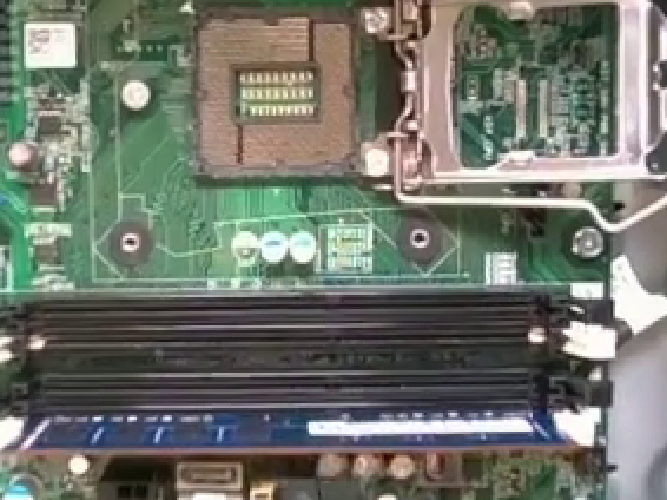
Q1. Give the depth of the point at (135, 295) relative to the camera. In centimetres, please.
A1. 23.8

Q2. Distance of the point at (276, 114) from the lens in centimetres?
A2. 23.9

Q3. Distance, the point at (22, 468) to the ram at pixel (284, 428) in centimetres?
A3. 7.4

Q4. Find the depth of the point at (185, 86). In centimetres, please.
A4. 23.8

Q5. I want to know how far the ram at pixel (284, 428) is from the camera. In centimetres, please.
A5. 23.0

